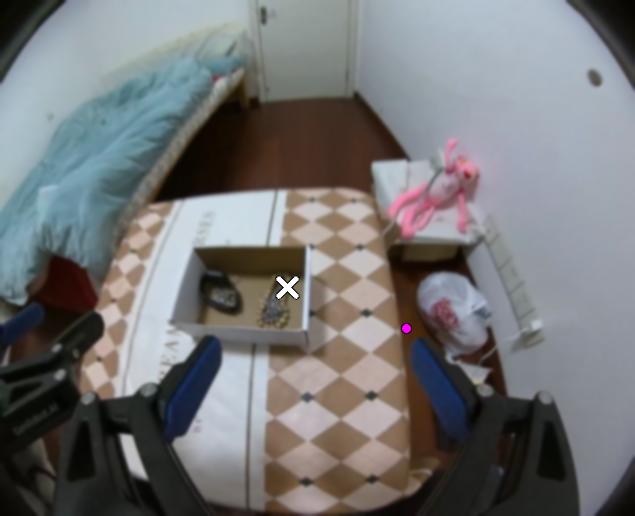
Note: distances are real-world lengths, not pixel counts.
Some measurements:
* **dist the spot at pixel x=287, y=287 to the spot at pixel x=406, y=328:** 568 millimetres
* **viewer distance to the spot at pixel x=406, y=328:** 780 millimetres
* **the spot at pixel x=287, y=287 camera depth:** 368 millimetres
